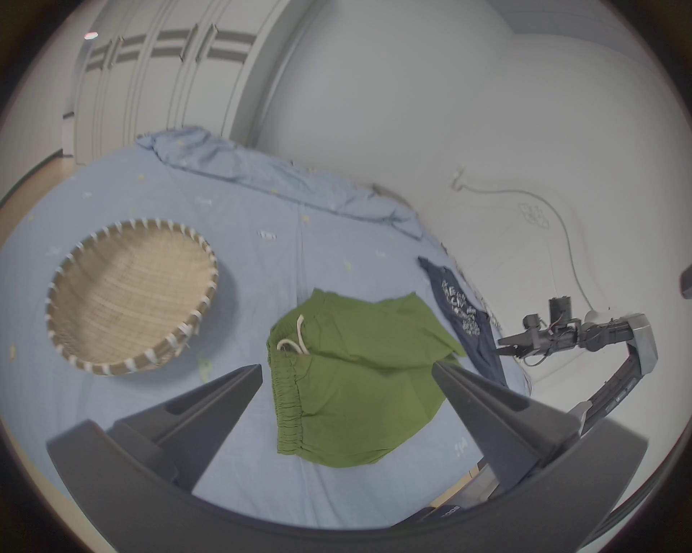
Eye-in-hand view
- nearest to cam (pixel (404,430)|pixel (182,208)): pixel (404,430)
- more distant of pixel (290,124) / pixel (252,284): pixel (290,124)
- pixel (374,354) depth (from camera): 30.2 cm
